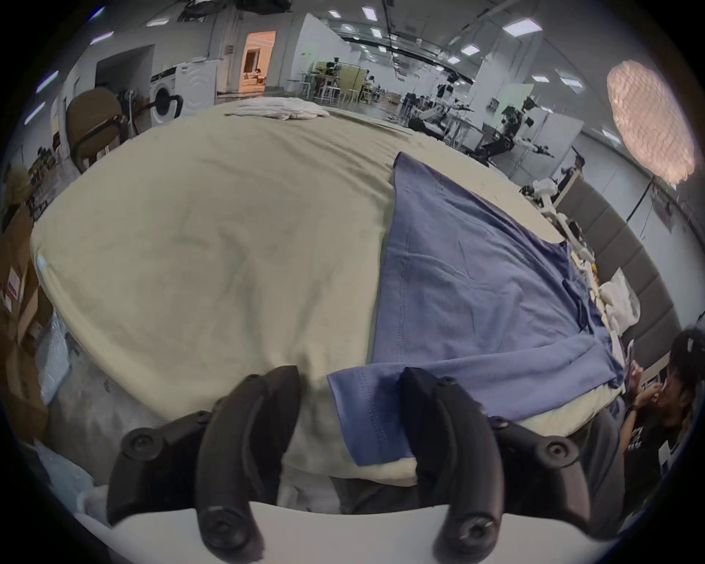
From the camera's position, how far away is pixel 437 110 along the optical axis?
269.0 cm

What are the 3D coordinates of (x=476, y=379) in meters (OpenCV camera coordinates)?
(0.092, 0.072, 0.127)

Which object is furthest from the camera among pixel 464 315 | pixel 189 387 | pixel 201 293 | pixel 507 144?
pixel 507 144

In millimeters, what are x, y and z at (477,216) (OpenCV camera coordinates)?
(208, -112, 296)

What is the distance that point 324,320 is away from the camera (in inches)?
5.15

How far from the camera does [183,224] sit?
0.146 m

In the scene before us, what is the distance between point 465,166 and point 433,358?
717mm

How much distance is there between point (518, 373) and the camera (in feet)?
0.442

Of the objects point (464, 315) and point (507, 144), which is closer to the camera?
point (464, 315)

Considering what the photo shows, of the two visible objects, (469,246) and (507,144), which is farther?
(507,144)

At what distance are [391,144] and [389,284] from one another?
0.457 meters

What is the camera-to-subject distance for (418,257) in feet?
0.586

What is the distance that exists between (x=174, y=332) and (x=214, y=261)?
60mm

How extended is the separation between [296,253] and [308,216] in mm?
51

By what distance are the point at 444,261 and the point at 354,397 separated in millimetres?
145

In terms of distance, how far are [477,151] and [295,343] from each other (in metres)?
3.106

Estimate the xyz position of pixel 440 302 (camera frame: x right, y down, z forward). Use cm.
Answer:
(7.1, 1.6, 15.9)

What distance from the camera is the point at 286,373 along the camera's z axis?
9.7 cm

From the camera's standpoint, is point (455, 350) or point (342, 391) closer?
point (342, 391)

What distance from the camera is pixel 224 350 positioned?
0.339ft

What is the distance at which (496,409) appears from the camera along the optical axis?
0.389ft

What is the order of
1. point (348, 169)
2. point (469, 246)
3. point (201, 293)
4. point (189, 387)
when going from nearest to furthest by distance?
point (189, 387), point (201, 293), point (469, 246), point (348, 169)

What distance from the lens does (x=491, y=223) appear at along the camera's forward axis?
11.56 inches
